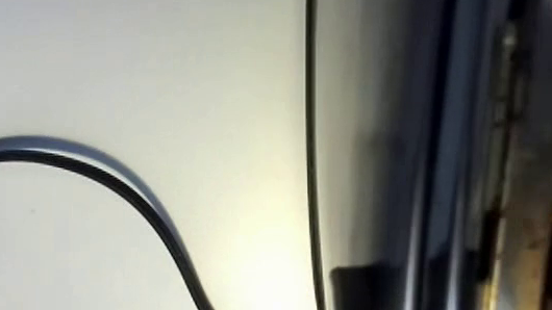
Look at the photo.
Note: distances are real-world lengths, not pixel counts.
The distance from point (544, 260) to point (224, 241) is 21.2cm.
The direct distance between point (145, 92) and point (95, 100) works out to 2.1cm.
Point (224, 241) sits 34.2cm from the camera.
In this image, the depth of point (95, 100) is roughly 32.6cm.
